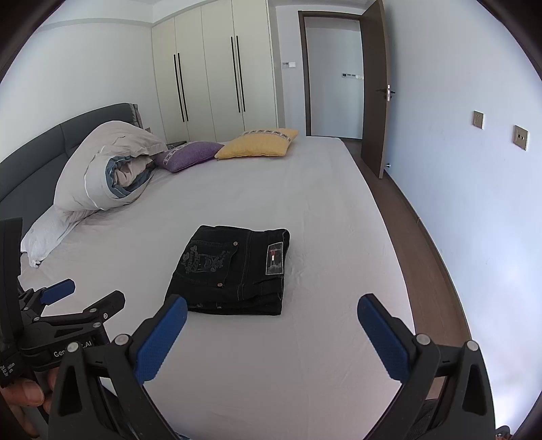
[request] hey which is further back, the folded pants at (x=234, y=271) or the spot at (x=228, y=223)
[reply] The more distant is the spot at (x=228, y=223).
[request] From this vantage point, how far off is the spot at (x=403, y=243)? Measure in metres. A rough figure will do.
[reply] It's about 1.32 metres away.
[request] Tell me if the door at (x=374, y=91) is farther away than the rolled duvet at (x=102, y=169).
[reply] Yes
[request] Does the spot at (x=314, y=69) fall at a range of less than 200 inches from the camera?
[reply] Yes
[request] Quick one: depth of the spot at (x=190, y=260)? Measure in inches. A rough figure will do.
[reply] Its depth is about 18 inches.
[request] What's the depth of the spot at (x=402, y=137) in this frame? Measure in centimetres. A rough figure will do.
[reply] Roughly 152 centimetres from the viewpoint.
